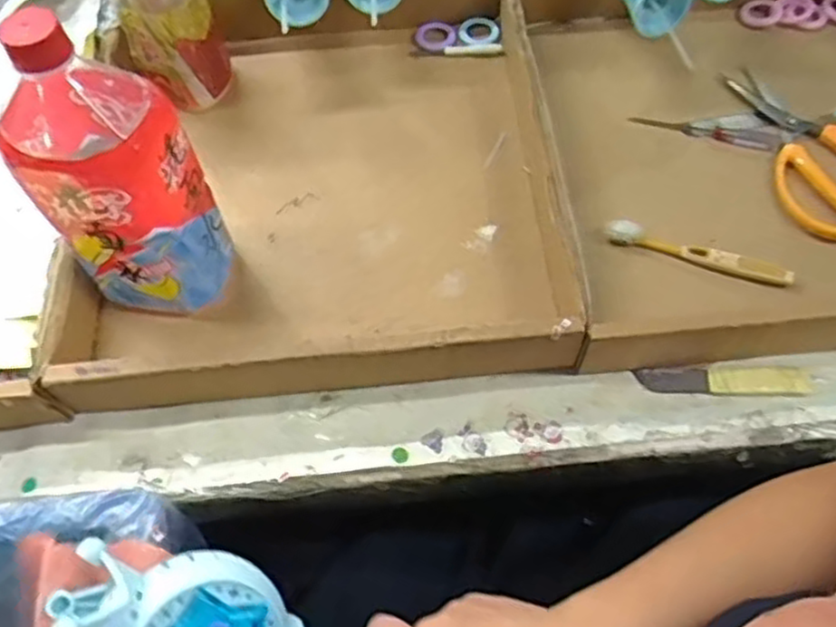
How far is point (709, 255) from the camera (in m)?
0.54
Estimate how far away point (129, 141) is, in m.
0.40
